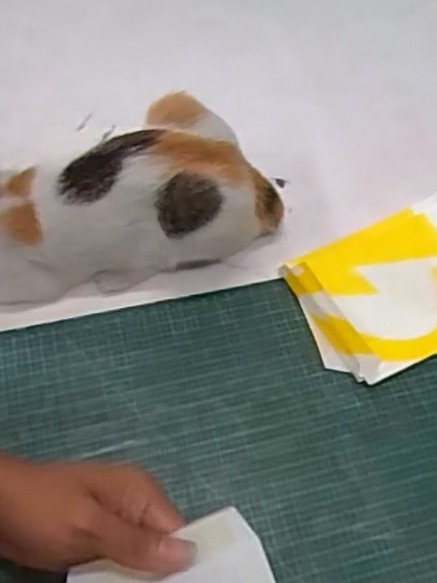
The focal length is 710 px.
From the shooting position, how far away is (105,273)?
56.1 cm

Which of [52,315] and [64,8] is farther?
[64,8]

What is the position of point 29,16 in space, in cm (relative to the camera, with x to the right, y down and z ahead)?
(-22.3, -32.6, 82.0)

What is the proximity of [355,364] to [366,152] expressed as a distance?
9.47 inches

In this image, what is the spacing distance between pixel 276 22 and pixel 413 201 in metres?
0.31

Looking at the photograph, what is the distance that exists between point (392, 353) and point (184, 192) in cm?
20.1

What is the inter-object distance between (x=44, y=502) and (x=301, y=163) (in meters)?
0.40

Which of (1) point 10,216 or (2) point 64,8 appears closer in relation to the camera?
(1) point 10,216

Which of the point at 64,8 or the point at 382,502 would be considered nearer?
the point at 382,502

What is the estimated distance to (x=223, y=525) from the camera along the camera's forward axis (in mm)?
395

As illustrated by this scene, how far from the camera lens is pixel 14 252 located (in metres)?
0.53

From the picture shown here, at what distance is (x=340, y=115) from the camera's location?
2.340 feet

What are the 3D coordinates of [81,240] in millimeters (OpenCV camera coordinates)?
(-102, -39, 529)

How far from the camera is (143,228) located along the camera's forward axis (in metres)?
0.53

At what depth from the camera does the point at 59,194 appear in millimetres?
510

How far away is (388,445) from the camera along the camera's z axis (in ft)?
1.71

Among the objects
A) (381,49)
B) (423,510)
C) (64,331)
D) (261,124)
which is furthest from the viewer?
(381,49)

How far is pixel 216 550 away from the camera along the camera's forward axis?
38.8cm

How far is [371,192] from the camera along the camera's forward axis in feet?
2.12

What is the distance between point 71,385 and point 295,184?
0.27m

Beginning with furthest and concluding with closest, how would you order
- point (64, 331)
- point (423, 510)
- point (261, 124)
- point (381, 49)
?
point (381, 49) > point (261, 124) > point (64, 331) > point (423, 510)

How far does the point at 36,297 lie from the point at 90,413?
0.347 ft

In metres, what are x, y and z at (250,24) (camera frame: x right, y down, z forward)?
(0.037, -0.308, 0.802)
